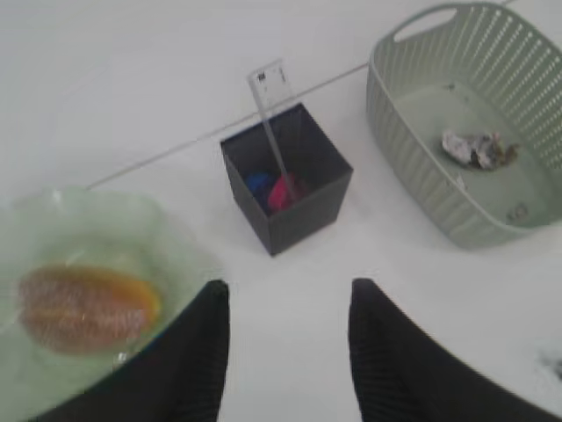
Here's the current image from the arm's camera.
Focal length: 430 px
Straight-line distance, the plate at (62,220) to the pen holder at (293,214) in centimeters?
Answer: 20.0 centimeters or so.
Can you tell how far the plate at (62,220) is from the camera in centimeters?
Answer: About 36.5 centimeters from the camera.
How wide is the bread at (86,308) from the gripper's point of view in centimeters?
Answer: I'd estimate 6.4 centimeters.
